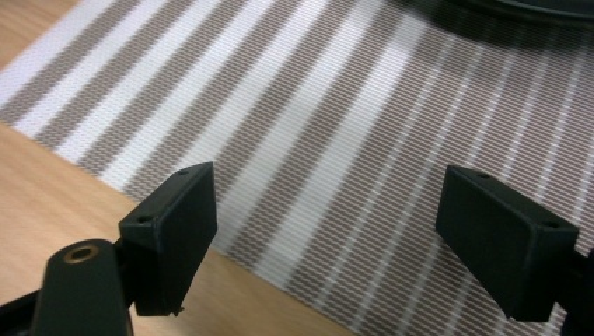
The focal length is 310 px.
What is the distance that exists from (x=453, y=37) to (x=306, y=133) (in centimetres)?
8.1

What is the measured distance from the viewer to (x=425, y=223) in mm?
104

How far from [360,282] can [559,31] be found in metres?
0.140

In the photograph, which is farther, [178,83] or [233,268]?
[178,83]

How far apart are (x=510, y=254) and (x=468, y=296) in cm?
3.9

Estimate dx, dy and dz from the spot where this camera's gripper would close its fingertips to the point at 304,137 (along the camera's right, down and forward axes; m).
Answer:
(-0.006, -0.018, 0.005)

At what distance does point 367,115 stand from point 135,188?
0.092 meters

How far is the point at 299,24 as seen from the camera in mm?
138

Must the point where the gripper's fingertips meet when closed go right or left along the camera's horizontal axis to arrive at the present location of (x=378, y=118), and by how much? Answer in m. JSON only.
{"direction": "right", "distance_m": 0.024}

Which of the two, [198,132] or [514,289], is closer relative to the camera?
[514,289]

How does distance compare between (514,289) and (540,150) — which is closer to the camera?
(514,289)

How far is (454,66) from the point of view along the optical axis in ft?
0.419

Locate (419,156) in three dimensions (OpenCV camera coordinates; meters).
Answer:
(0.046, -0.004, 0.113)

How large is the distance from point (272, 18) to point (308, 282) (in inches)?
4.49

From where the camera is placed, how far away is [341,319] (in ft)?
0.309

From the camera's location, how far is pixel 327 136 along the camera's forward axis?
11.7 centimetres

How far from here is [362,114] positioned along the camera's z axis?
0.395 ft

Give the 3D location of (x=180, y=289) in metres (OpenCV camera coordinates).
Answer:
(-0.027, 0.028, 0.070)

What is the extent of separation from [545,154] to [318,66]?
93mm

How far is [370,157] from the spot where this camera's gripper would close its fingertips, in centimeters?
2.1

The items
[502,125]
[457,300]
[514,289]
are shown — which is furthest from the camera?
[502,125]

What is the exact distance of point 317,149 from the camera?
115mm

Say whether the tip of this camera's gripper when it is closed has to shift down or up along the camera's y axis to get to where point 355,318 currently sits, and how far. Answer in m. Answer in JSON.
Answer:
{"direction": "down", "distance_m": 0.040}

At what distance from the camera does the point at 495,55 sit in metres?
0.130

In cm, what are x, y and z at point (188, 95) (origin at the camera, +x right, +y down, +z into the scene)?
(-4.4, -3.0, 12.5)

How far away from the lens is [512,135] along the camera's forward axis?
0.380ft

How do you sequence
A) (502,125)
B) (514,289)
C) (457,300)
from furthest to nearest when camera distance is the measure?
(502,125)
(457,300)
(514,289)
